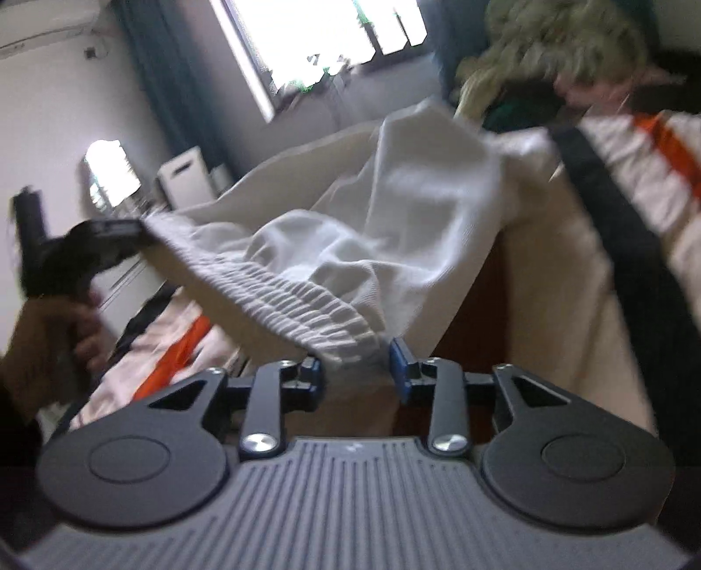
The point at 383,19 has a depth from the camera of 141.2 cm.
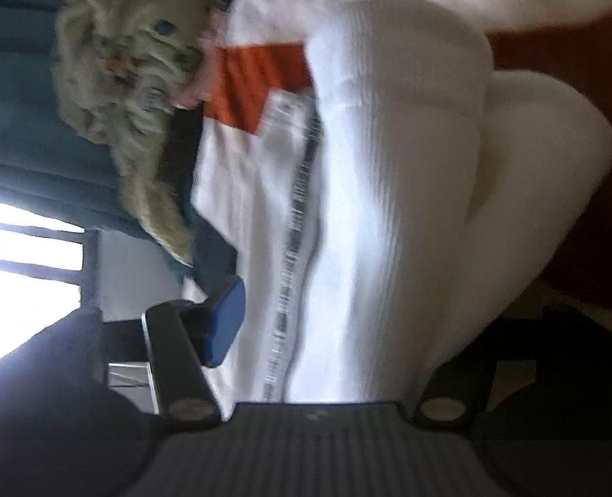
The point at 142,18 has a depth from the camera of 99.4 cm.
